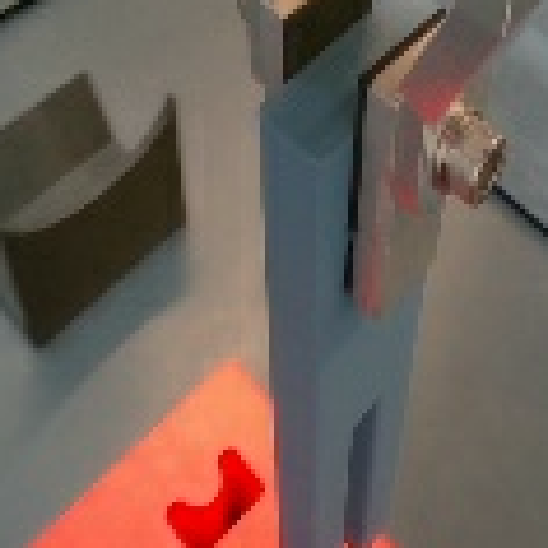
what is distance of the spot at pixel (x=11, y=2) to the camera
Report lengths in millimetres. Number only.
608
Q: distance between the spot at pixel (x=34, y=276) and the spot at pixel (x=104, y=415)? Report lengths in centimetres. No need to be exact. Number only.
7
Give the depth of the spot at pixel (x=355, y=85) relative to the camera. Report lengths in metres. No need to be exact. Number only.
0.13
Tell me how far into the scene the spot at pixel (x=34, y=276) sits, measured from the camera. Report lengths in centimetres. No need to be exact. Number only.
41
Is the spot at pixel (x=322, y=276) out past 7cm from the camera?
Yes
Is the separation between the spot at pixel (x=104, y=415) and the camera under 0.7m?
Yes
